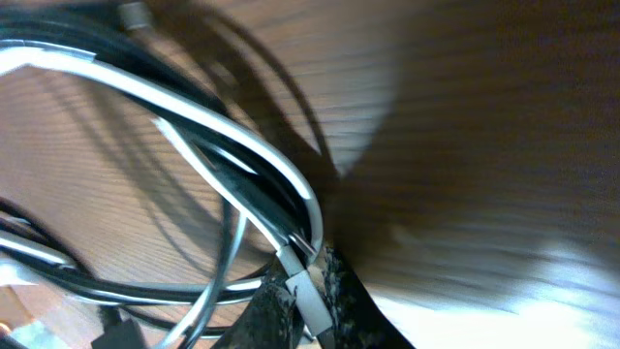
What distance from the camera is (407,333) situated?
90mm

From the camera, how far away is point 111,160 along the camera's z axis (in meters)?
0.144

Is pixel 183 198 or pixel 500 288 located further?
pixel 183 198

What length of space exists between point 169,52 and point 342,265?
0.079m

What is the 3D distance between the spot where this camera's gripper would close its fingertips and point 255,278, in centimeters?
2.8

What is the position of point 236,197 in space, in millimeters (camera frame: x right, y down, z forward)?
(-20, 7, 90)

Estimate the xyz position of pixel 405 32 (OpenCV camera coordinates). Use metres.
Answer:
(0.018, -0.026, 0.057)

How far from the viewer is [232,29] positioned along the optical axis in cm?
7.7

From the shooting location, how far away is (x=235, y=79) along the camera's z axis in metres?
0.083

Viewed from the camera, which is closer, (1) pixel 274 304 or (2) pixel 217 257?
(1) pixel 274 304

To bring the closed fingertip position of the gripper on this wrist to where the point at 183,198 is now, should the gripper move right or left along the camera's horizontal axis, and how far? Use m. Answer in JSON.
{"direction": "left", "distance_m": 0.049}

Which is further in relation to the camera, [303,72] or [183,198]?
[183,198]

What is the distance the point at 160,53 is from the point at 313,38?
54 millimetres

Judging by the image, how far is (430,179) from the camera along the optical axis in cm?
6.6

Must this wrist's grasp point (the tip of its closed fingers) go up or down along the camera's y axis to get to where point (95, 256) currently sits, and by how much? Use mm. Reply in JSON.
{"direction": "down", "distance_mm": 25}

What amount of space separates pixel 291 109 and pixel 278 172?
0.017m

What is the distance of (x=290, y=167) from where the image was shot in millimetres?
80

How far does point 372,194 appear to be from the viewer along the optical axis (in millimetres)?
76

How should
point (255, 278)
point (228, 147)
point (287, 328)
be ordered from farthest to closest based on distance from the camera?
point (255, 278) → point (228, 147) → point (287, 328)

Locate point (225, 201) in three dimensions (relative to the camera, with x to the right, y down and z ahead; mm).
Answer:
(-28, 10, 109)

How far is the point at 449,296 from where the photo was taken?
7.7 cm

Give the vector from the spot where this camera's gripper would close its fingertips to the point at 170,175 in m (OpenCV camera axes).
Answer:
(-0.053, -0.034, 0.027)

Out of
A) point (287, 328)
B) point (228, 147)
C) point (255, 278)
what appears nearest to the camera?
point (287, 328)

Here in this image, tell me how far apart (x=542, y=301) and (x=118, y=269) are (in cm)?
22.6

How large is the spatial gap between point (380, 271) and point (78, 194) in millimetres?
187

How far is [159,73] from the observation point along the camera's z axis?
0.085m

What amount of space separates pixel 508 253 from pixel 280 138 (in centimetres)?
5.8
